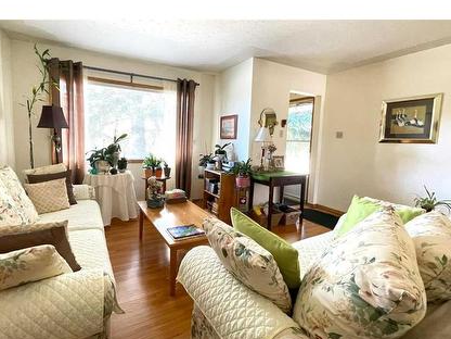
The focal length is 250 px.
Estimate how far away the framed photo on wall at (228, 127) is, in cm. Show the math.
Edge pixels: (228, 114), (228, 139)
Actual size ~ 39.4 cm
Size in the image = 139 - 114 = 25 px
Depth = focal length * actual size / size in the image = 250 * 39.4 / 25 = 394.0 cm
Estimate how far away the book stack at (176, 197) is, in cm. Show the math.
Edge pixels: (165, 197), (186, 194)
Actual size ~ 23.3 cm
Size in the image = sqrt((186 - 165)**2 + (197 - 194)**2) = 21 px
Depth = focal length * actual size / size in the image = 250 * 23.3 / 21 = 277.4 cm
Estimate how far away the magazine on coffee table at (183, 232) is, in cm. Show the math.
Edge pixels: (169, 234), (201, 228)
Actual size ~ 24.7 cm
Size in the image = sqrt((201 - 169)**2 + (234 - 228)**2) = 33 px
Depth = focal length * actual size / size in the image = 250 * 24.7 / 33 = 187.1 cm
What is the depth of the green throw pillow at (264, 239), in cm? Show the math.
Edge pixels: (230, 208), (300, 285)
Actual size ~ 37.0 cm
Size in the image = sqrt((300 - 230)**2 + (285 - 208)**2) = 104 px
Depth = focal length * actual size / size in the image = 250 * 37.0 / 104 = 88.9 cm
